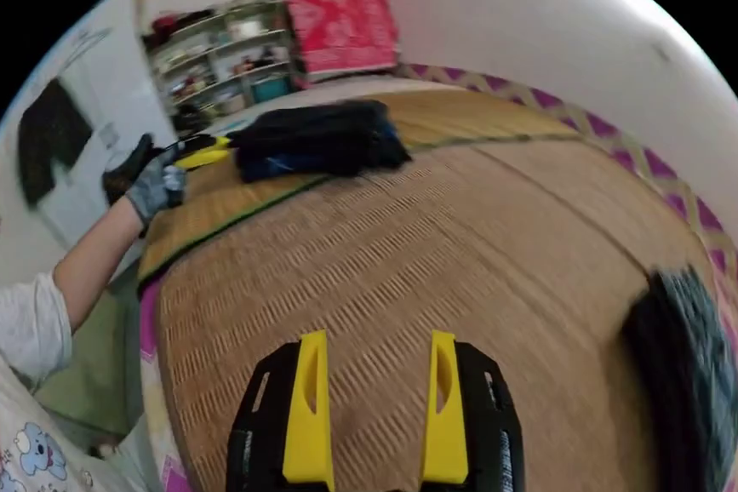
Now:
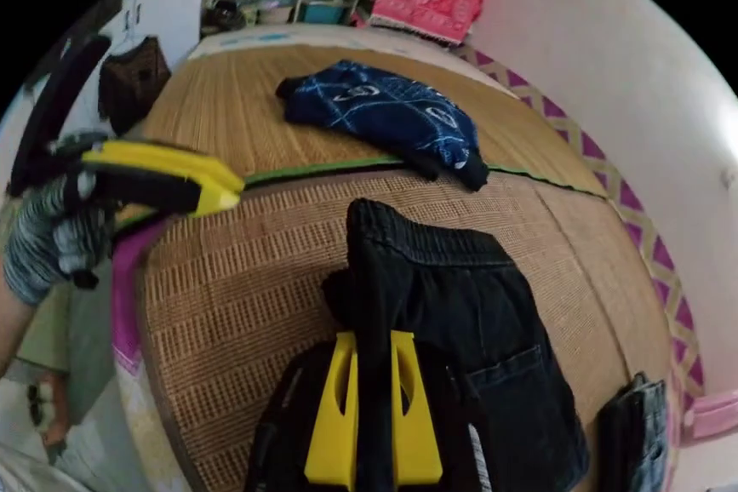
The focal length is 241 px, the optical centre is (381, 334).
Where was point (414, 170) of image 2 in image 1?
[339, 175]
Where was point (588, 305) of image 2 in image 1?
[567, 223]
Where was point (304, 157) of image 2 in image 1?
[256, 197]
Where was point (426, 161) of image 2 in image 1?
[345, 163]
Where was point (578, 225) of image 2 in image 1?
[539, 163]
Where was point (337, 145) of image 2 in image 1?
[280, 183]
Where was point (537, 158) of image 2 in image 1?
[481, 126]
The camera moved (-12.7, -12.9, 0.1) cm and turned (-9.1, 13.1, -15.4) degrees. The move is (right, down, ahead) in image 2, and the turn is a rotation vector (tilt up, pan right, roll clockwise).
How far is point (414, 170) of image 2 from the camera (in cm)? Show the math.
In image 1: (339, 175)
Lens distortion: too large to triangulate
Depth: about 35.9 cm
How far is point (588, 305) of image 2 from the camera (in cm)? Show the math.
In image 1: (567, 223)
Lens distortion: too large to triangulate
Depth: about 43.3 cm
